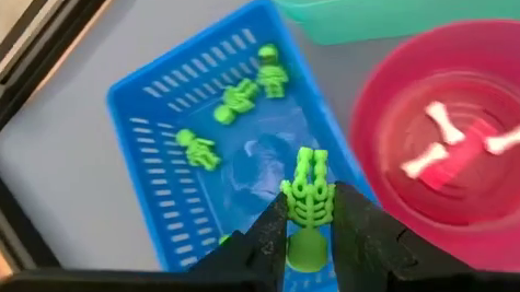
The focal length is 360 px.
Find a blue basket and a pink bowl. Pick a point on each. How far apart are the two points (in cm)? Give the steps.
Blue basket: pixel (200, 203), depth ~ 23.5 cm
Pink bowl: pixel (515, 214), depth ~ 18.9 cm
Gap across the image ~ 17.7 cm
Depth gap = 23.5 - 18.9 = 4.6 cm
Straight-line distance = sqrt(gap across the image**2 + depth gap**2) = sqrt(17.7**2 + 4.6**2) = 18.3 cm
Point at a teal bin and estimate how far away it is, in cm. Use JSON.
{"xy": [354, 10], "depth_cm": 18.5}
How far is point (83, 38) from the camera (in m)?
0.295
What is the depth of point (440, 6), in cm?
18.3
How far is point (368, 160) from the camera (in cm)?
20.6
